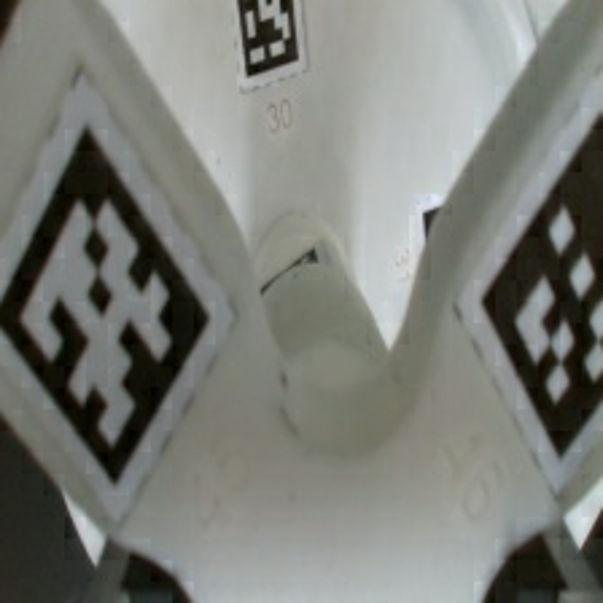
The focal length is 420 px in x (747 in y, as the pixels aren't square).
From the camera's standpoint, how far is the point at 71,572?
191mm

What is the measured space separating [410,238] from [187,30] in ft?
0.321

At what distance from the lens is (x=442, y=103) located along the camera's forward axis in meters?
0.167

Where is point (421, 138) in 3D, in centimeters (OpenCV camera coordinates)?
(4.6, -3.5, 16.9)

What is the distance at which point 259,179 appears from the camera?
6.59 inches

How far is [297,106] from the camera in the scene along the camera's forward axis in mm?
164

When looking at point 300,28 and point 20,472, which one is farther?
point 20,472

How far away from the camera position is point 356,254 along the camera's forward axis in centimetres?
17.4

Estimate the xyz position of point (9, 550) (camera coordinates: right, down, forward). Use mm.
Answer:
(-131, 63, 187)

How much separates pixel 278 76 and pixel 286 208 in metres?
0.029

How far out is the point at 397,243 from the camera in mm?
175

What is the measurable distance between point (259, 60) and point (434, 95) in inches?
2.69

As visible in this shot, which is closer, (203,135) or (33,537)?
(203,135)

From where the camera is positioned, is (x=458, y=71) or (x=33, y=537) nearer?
(x=458, y=71)

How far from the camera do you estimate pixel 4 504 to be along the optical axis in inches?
7.25

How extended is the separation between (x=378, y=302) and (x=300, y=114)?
5.4 centimetres

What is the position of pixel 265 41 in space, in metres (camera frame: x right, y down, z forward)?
(-0.015, -0.054, 0.160)

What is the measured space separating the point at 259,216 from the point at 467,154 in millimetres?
84

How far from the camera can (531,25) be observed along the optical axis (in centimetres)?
15.5

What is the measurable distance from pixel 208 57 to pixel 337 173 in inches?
2.16

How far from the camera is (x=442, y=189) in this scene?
6.80 inches
